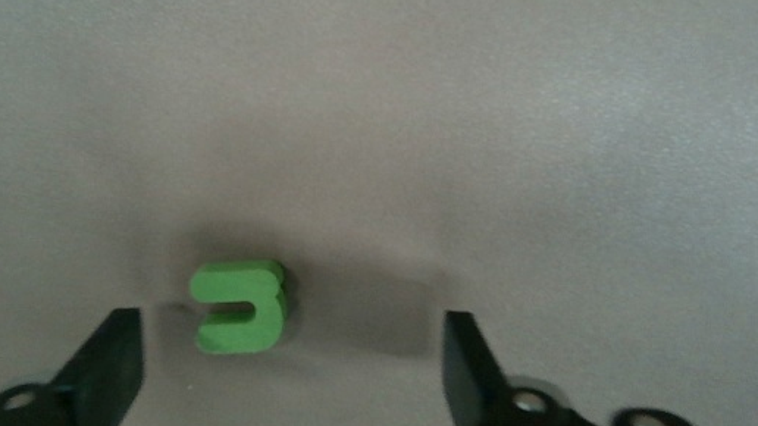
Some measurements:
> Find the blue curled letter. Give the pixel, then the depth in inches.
No blue curled letter in this image.
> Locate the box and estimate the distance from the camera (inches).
No box in this image.
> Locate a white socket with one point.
Not in view.
